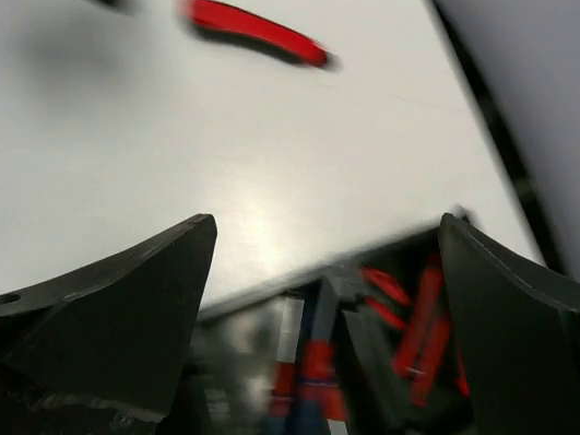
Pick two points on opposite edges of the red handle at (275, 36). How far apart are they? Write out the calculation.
Real size ≈ 14.5 cm
Edge pixels: (186, 6), (327, 54)
Size in the image = sqrt((327 - 186)^2 + (54 - 6)^2) = 149 px
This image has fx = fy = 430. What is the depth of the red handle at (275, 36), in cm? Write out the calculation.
Distance from the camera = focal length * real size / size in the image = 430 * 14.5 / 149 = 41.8 cm
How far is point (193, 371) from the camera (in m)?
0.279
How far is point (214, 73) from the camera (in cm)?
42.1
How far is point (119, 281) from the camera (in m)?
0.088
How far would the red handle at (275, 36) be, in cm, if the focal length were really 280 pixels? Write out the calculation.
Distance from the camera = focal length * real size / size in the image = 280 * 14.5 / 149 = 27.2 cm
